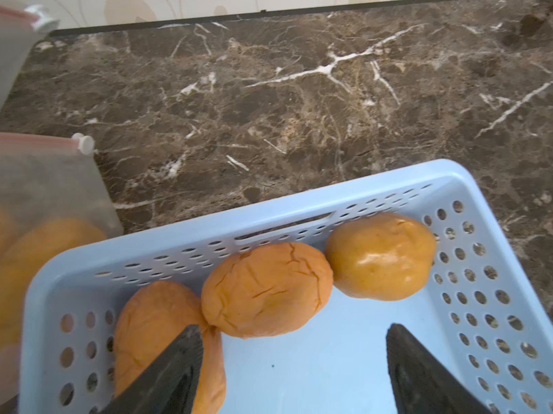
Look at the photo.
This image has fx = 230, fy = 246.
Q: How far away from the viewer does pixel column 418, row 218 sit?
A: 184 mm
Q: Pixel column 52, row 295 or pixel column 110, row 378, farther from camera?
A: pixel column 110, row 378
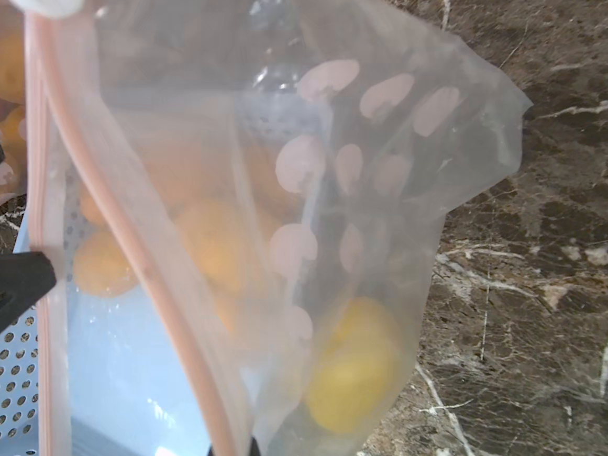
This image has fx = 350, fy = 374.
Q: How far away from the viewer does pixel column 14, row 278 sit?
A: 102 mm
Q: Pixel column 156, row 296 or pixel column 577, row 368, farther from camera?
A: pixel column 577, row 368
